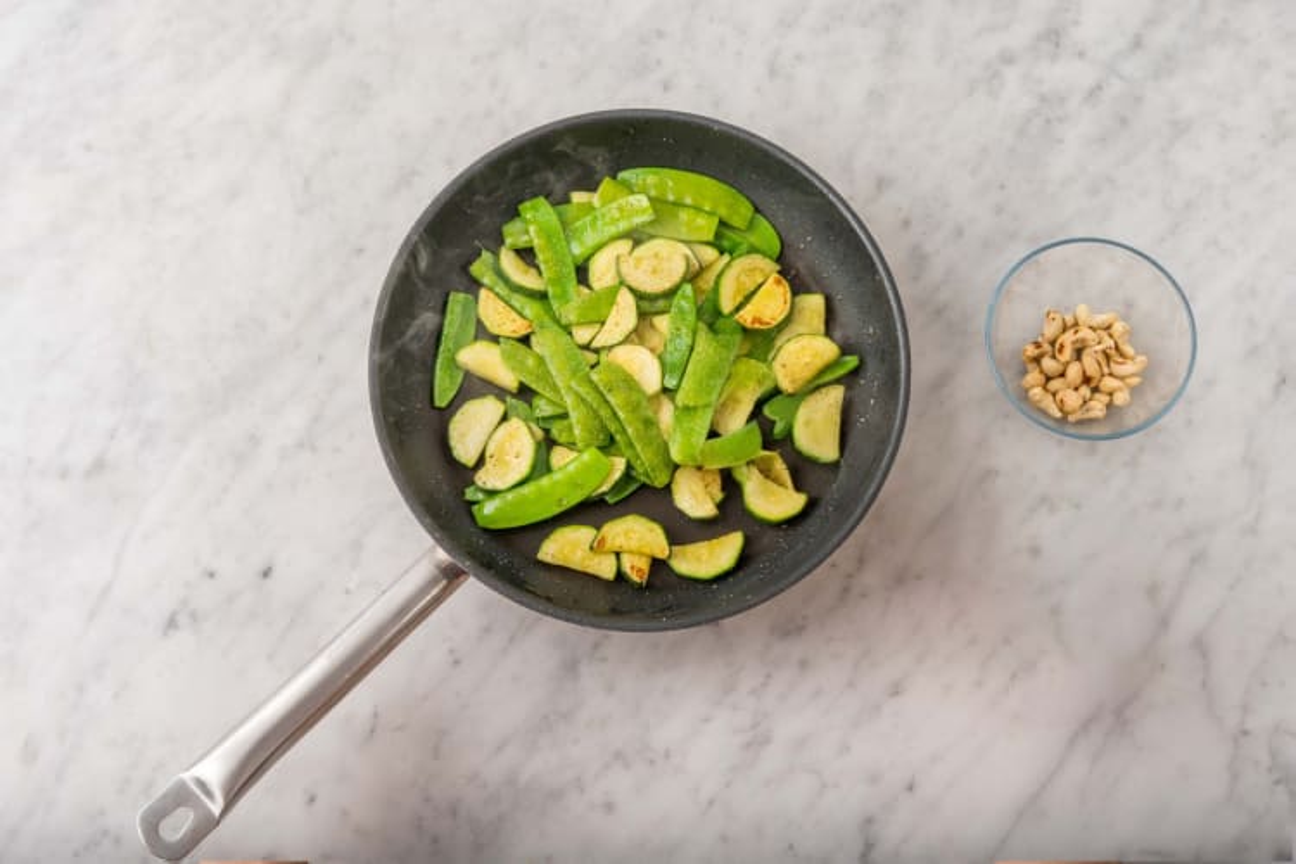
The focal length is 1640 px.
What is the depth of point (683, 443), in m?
0.845
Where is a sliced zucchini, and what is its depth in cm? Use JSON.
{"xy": [707, 557], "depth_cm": 84.6}
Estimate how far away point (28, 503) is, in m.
0.919
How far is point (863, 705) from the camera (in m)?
0.878
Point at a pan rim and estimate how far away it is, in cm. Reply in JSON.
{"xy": [705, 612], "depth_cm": 80.7}
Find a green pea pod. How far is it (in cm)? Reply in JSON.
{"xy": [545, 493], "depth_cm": 84.3}
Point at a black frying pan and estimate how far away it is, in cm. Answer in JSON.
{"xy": [512, 552], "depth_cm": 86.2}
